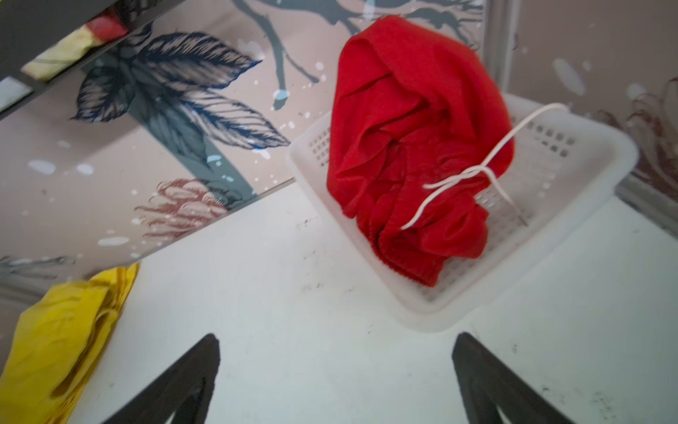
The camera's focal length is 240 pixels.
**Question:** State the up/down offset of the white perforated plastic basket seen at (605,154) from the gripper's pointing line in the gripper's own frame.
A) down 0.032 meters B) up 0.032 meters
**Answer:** B) up 0.032 meters

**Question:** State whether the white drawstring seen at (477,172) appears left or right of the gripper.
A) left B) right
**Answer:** B) right

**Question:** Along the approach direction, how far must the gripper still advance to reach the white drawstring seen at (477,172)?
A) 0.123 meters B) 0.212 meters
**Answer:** B) 0.212 meters

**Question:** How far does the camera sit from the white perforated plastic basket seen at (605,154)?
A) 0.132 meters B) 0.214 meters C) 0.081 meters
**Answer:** B) 0.214 meters

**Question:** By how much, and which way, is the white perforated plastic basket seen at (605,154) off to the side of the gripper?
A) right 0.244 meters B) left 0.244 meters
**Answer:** A) right 0.244 meters

